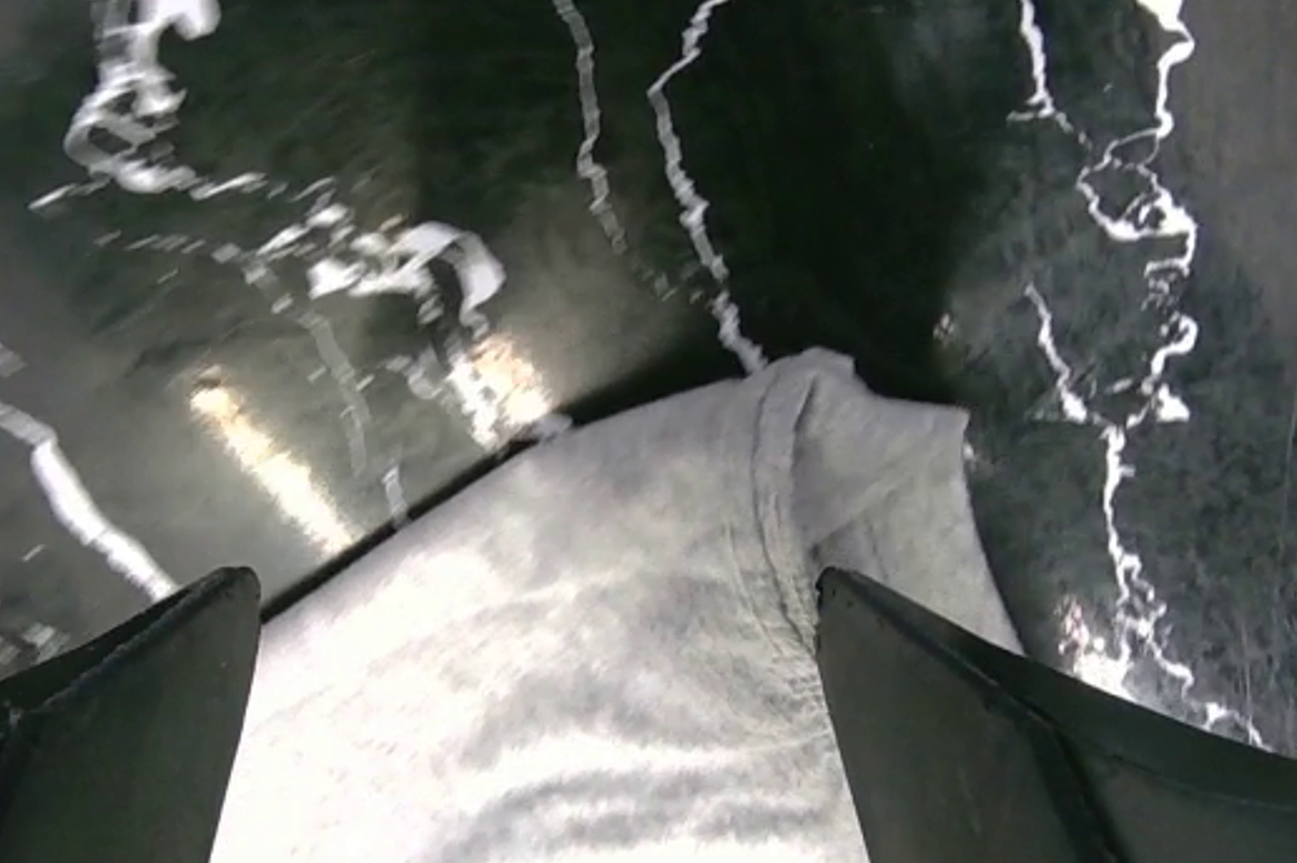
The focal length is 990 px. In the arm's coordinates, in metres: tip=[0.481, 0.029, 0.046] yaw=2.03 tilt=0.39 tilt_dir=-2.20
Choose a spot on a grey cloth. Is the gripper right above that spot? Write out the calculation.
Grey cloth: pixel (540, 816)
Where the gripper would land: (559, 499)
Error right in the image ≈ -0.004 m
Error up in the image ≈ -0.083 m
Image right, in the arm's axes = (cos(yaw), sin(yaw)) = (cos(2.03), sin(2.03)) = (-0.443, 0.896)
Image up, in the arm's axes = (-sin(yaw), cos(yaw)) = (-0.896, -0.443)
Move = error right × image right + error up × image up = -0.004 × (-0.443, 0.896) + (-0.083) × (-0.896, -0.443) = (0.076, 0.033) m
Target = tip + move = (0.481, 0.029) + (0.076, 0.033) = (0.557, 0.062) m
Length of the move = √(0.076² + 0.033²) = 0.083 m
Lined up (within 0.02 m)? 0.083 ≥ 0.02, so no
